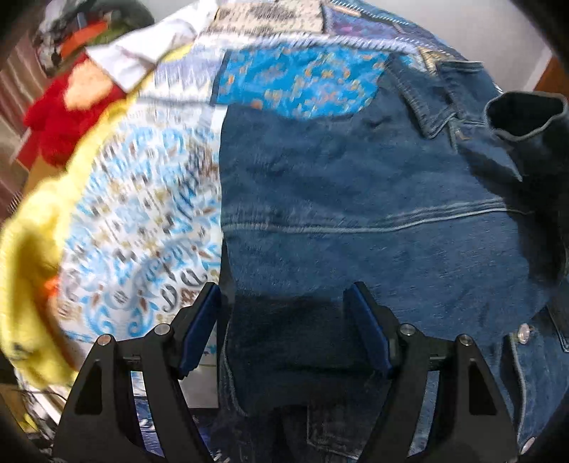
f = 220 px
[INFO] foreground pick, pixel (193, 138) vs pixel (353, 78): pixel (193, 138)
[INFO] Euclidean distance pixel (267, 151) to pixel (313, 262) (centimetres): 8.0
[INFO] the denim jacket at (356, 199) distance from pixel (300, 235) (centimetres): 4.8
